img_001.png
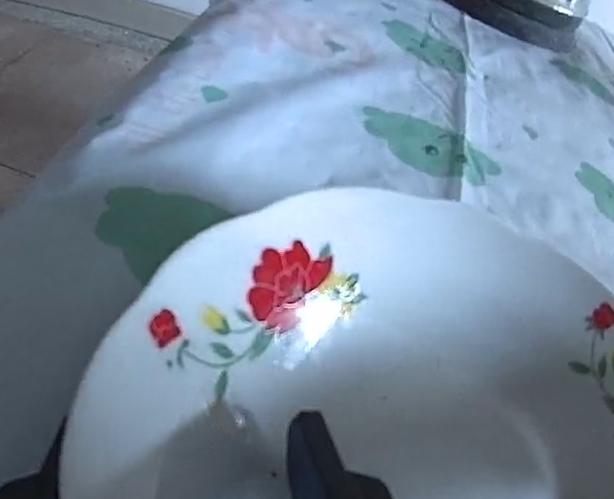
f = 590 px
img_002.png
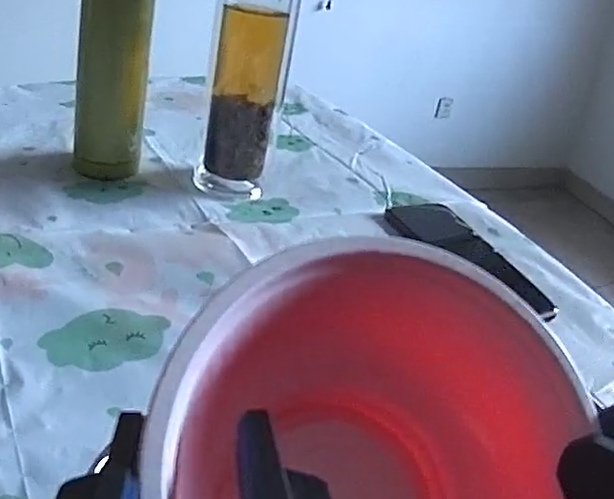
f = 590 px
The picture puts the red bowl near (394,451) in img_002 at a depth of 0.164 metres.
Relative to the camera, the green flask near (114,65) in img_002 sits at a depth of 0.420 metres.
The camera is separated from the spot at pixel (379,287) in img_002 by 0.152 metres.
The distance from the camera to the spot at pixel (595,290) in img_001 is 0.174 metres.
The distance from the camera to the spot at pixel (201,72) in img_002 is 1.905 metres.
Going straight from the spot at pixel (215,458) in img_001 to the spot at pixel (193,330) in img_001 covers 0.030 metres.
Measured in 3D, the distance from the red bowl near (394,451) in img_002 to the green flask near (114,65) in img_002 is 0.370 metres.
